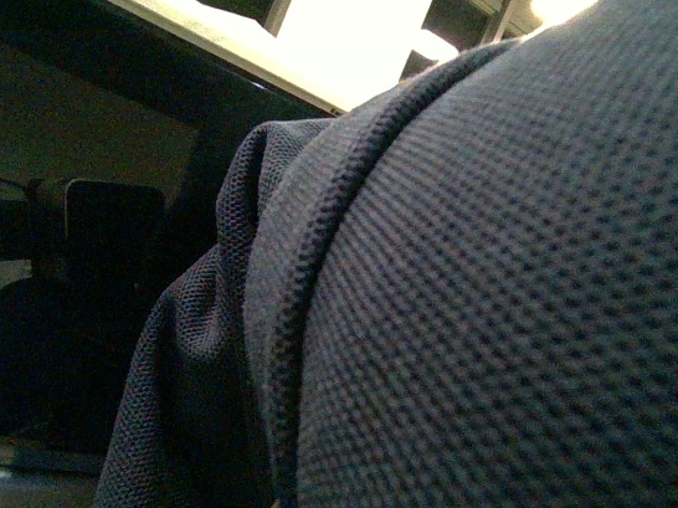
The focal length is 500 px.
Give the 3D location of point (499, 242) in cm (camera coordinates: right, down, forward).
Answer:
(1.6, -0.1, 4.8)

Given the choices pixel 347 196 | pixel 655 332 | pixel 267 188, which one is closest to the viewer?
pixel 655 332

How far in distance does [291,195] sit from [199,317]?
3.8cm

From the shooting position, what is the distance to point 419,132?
61 millimetres

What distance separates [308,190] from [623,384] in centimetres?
4.2

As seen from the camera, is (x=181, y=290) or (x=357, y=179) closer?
(x=357, y=179)

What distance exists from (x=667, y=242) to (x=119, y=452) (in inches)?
3.64

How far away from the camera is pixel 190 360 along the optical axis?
3.56 inches

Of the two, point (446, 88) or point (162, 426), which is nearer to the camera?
point (446, 88)

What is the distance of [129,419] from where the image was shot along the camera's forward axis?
92 mm

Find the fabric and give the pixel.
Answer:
(507, 313)

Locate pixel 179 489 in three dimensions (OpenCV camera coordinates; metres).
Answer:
(-0.030, 0.044, 0.091)

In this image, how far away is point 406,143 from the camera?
2.38 inches

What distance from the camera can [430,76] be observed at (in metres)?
0.067

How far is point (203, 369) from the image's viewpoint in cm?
8.9

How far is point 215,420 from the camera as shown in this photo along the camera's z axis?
9.1 cm

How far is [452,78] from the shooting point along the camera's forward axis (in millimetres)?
66
